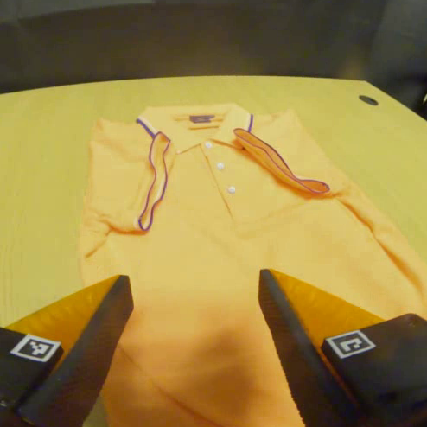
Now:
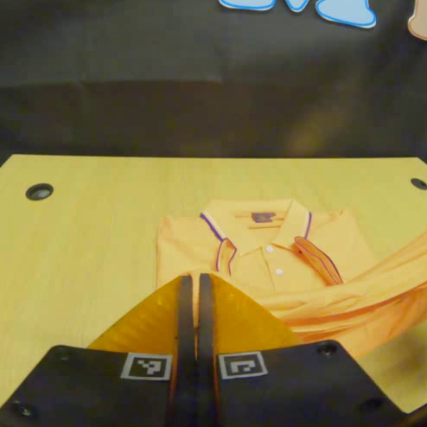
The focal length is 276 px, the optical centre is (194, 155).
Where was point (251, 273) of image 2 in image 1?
[190, 168]
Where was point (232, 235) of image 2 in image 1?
[168, 132]
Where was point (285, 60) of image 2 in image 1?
out of view
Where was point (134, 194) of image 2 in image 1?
[70, 115]
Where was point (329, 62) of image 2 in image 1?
out of view
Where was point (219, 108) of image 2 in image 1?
[153, 30]
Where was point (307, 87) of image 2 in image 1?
[241, 8]
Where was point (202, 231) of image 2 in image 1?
[137, 132]
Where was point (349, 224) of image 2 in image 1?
[294, 125]
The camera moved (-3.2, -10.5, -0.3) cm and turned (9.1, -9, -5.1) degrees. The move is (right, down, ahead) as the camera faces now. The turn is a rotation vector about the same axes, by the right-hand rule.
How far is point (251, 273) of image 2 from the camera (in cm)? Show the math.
In image 1: (190, 168)
Lens distortion: too large to triangulate
Depth ≈ 33.1 cm
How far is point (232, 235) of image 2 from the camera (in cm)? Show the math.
In image 1: (168, 132)
Lens distortion: too large to triangulate
Depth ≈ 39.6 cm
